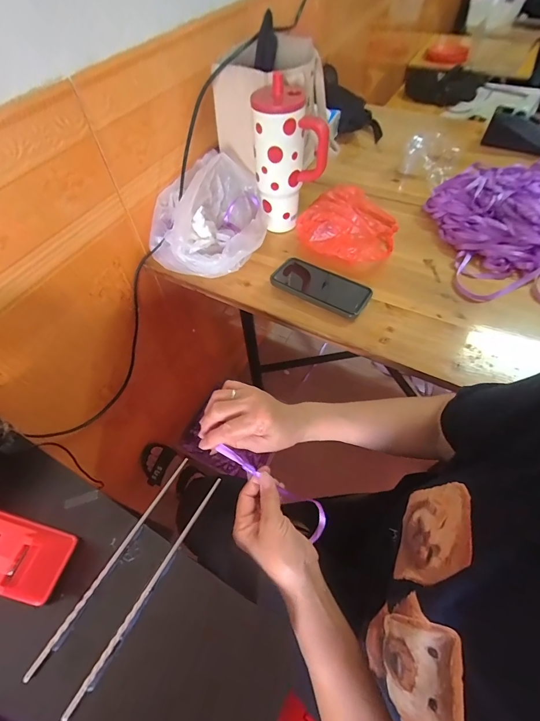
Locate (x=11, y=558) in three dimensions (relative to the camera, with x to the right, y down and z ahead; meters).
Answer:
(-0.224, 0.171, 0.291)

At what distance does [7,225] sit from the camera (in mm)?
426

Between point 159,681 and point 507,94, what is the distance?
2171mm

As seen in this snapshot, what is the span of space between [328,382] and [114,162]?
3.383 feet

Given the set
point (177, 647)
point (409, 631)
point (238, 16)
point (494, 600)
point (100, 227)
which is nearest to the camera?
point (494, 600)

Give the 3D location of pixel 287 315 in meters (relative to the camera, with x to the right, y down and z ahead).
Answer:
(0.029, -0.074, 0.549)

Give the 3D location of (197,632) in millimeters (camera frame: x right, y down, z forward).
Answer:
(-88, 328, 406)

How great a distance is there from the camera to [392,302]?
1.820 feet

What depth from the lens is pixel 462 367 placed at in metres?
0.48

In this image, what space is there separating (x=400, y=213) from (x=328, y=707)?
0.75 m

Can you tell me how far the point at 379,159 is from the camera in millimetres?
818

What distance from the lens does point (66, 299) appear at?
21.39 inches

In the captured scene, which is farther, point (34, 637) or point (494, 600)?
point (34, 637)

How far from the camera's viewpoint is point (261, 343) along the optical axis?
1249 millimetres

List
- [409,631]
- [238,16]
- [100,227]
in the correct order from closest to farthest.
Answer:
[409,631] < [100,227] < [238,16]

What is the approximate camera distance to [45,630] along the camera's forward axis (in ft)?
1.31

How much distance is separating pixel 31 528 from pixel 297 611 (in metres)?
0.27

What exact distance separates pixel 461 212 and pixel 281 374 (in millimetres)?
862

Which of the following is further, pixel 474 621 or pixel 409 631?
pixel 409 631

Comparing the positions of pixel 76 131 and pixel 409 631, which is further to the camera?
pixel 76 131

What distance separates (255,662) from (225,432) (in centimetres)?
28.2

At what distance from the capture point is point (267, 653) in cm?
41.1

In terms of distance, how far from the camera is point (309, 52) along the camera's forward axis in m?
0.65
